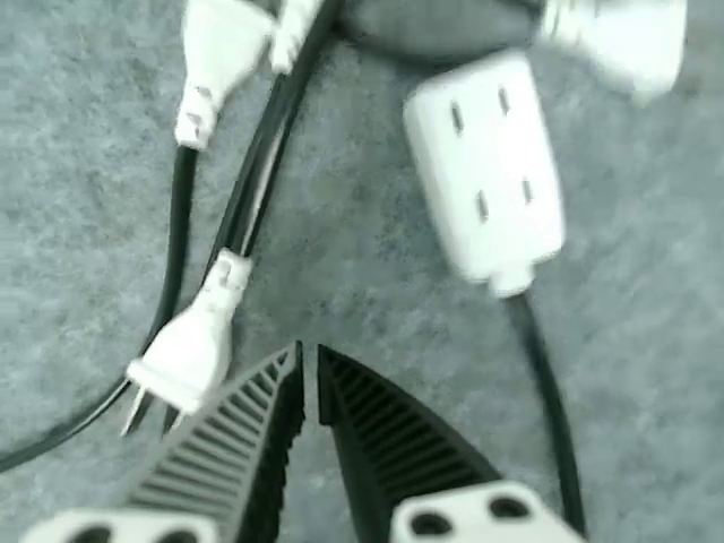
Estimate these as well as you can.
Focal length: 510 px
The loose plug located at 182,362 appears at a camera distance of 4 in.
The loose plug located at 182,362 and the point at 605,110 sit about 4 in from each other.
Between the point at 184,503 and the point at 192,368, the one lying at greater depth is the point at 192,368.
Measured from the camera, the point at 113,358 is 5 in away.
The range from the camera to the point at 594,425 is 5 in.
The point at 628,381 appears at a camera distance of 5 in.
